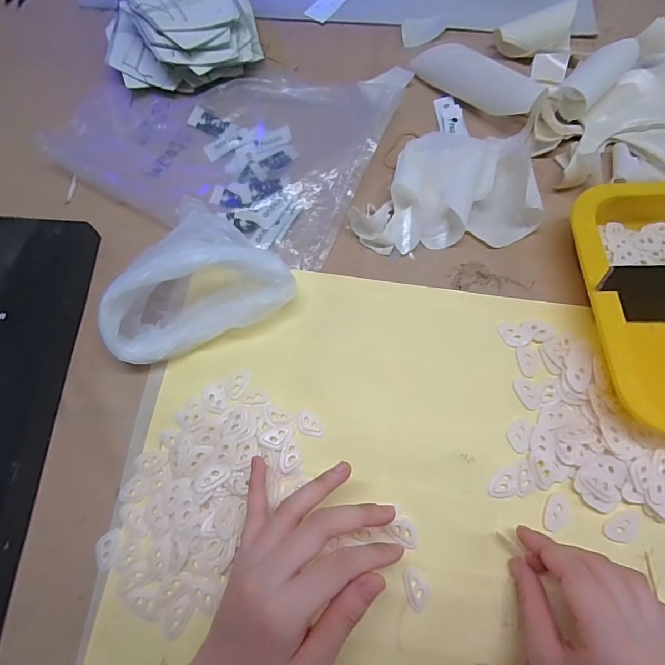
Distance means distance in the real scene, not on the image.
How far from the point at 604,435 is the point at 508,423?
0.213 ft

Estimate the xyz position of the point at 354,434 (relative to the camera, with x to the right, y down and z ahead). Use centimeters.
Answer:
(1.7, 7.7, 32.2)

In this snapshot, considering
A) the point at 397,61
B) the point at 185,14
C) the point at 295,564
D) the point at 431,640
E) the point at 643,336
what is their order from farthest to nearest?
the point at 397,61 > the point at 185,14 > the point at 643,336 > the point at 431,640 > the point at 295,564

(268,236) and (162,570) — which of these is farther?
(268,236)

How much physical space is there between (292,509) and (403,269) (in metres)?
0.21

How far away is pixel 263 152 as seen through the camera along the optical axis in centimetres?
40.3

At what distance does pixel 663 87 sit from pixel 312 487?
501 mm

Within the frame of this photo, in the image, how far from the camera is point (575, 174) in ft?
1.22

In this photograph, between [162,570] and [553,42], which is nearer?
[162,570]

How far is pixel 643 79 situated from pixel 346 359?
0.42 metres

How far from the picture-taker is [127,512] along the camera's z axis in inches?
11.93

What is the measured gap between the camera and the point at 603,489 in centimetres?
29.5

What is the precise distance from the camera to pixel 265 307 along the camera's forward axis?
332 mm

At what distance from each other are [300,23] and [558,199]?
13.00 inches

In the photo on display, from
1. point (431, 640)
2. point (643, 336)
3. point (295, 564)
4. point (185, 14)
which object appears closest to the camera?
point (295, 564)

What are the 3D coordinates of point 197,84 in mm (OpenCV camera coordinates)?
(-132, -242, 418)

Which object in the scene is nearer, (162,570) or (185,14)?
(162,570)

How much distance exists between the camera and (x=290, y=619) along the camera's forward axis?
0.22 meters

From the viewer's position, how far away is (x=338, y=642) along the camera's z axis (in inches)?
8.96

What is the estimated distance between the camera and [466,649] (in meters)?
0.27

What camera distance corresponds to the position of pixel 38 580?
0.29m

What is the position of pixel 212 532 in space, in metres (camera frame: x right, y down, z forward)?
(-0.082, 0.136, 0.292)

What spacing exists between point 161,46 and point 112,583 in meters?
0.44
